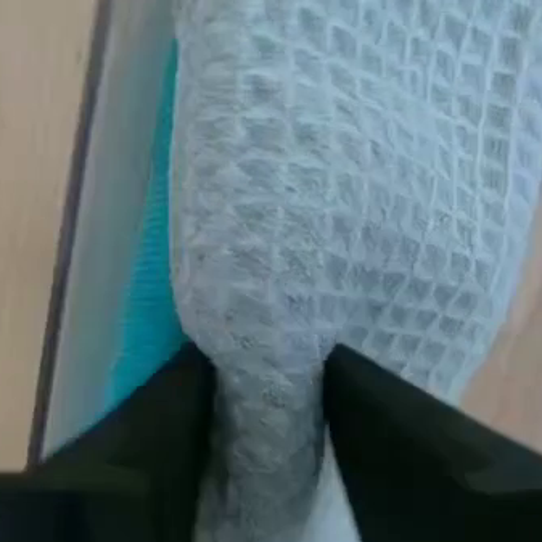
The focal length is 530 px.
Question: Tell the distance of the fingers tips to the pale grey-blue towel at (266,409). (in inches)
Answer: 0.7 in

